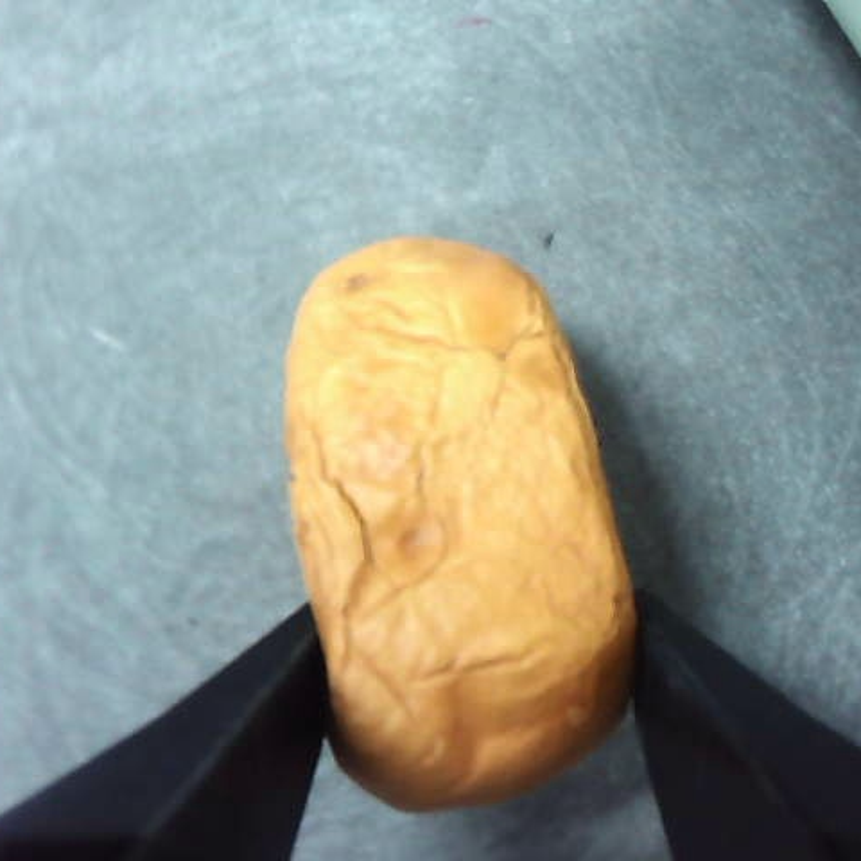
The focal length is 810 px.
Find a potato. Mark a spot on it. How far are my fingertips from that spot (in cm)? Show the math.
Where the fingertips would meet: pixel (483, 622), depth ~ 12.3 cm
Potato: pixel (469, 582), depth ~ 10.0 cm
Ahead = object depth - fingertip depth = 10.0 - 12.3 = -2.3 cm
Right of the fingertips ~ -0.2 cm
Down from the fingertips ~ -1.0 cm
Total distance = sqrt(ahead**2 + right**2 + down**2) = sqrt((-2.3)**2 + (-0.2)**2 + (-1.0)**2) = 2.5 cm
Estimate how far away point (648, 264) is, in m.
0.171
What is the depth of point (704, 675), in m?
0.094
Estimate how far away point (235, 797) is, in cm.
8.4
